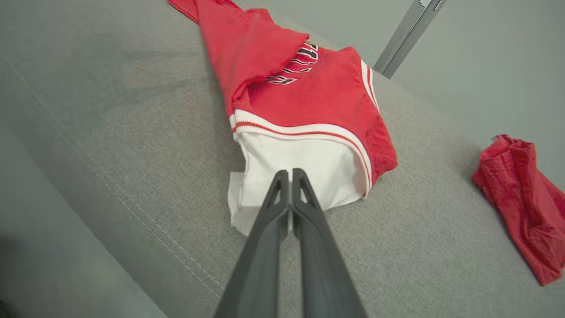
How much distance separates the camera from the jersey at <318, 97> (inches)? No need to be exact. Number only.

7

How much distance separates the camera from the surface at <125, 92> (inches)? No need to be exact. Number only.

9

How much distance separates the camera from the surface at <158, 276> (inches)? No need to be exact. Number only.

7

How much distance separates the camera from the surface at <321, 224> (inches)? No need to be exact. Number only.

3

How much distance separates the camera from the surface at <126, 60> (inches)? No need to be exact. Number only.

10

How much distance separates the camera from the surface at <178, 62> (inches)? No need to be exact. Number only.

10

